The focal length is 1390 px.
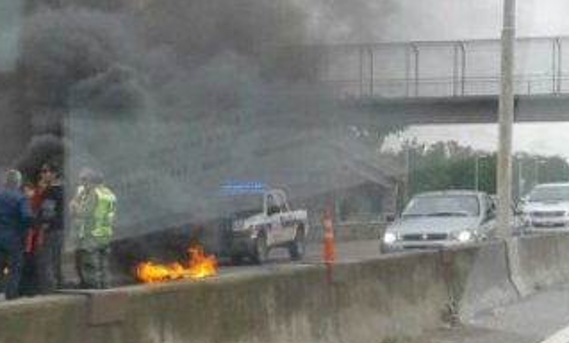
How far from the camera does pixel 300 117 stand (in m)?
27.4

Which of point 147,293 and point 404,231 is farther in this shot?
point 404,231

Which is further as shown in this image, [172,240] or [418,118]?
[418,118]

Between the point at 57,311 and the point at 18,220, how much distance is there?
7580 millimetres

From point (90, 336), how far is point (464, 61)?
35.2m

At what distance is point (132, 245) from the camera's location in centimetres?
2056

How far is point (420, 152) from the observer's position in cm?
5999

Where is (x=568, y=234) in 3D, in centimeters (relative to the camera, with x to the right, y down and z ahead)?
(496, 111, 2455)

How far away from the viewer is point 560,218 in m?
36.3

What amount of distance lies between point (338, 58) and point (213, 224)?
195 inches

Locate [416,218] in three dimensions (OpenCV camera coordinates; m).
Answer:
(2.43, 0.87, 25.73)

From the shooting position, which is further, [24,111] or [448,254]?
[24,111]

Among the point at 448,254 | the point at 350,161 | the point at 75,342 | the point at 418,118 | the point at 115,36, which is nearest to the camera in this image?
the point at 75,342

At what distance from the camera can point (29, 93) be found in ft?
79.5

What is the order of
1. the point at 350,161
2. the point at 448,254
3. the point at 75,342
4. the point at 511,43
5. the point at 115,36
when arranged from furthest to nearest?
the point at 350,161 > the point at 115,36 > the point at 511,43 > the point at 448,254 > the point at 75,342

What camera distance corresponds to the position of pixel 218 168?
24866 millimetres

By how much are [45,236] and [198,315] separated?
679 cm

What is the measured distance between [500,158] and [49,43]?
8506 mm

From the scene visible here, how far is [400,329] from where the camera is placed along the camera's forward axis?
43.2 ft

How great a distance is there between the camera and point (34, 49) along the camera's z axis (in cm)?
2401

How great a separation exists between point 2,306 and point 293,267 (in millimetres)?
4580

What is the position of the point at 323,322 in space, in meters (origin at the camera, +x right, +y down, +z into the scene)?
(0.31, 1.21, 11.18)

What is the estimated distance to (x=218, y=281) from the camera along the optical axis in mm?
9032
